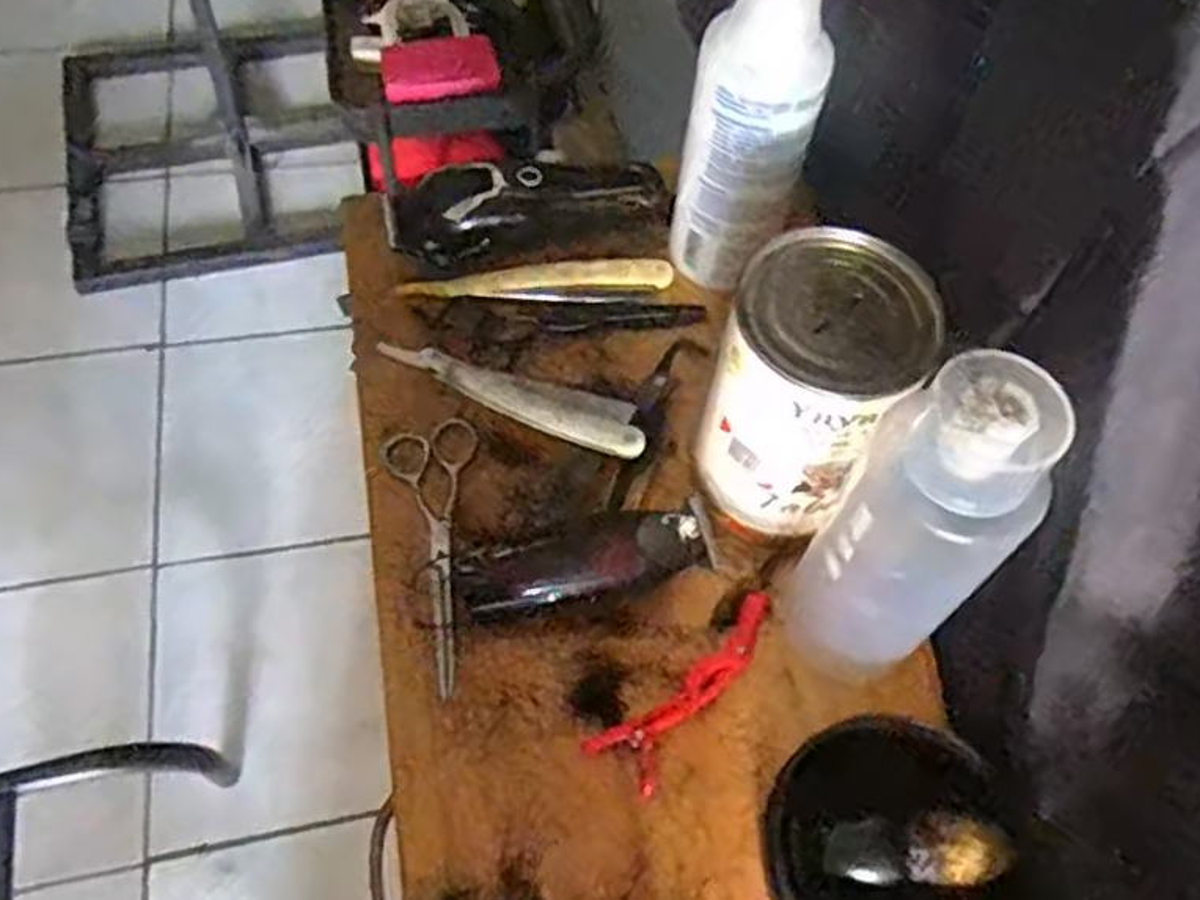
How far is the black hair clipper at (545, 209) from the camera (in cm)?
56.3
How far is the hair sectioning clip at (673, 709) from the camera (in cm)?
44.0
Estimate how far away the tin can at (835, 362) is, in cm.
43.7
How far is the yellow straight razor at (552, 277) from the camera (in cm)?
56.9
